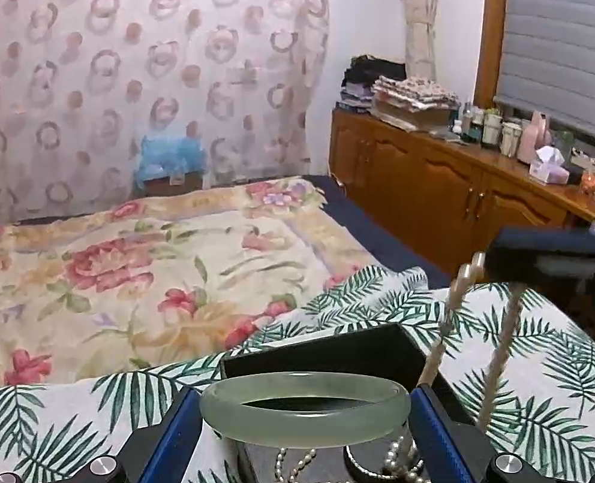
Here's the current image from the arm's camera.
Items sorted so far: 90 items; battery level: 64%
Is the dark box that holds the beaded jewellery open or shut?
Open

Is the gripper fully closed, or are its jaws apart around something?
Apart, around a bangle

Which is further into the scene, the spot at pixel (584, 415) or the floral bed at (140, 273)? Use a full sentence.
Measured from the camera, the farther of the spot at pixel (584, 415) and the floral bed at (140, 273) is the floral bed at (140, 273).

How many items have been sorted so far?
So far, 90 items have been sorted.

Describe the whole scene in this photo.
A bedroom has a bed covered in floral and green leaf-print fabric, with a patterned curtain behind it and a long wooden cabinet along the right side holding stacks of papers and bottles. In the foreground, a gripper holds a pale green bangle above an open dark box containing beaded jewellery. A blue plastic bag sits on top of something at the far side of the bed.

